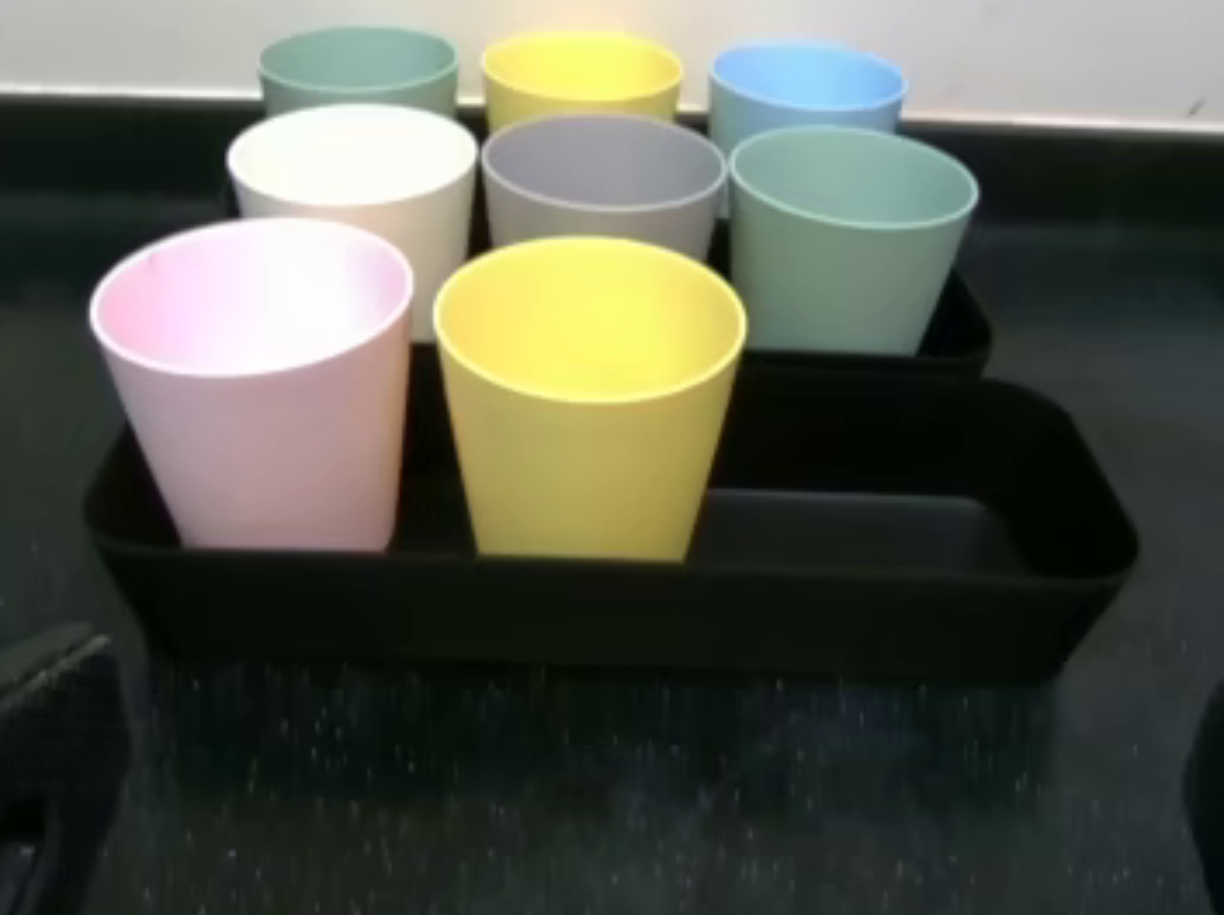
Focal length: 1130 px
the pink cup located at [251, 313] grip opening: 0.07 metres
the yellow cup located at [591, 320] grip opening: 0.06 metres
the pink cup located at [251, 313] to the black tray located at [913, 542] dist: 0.20 metres
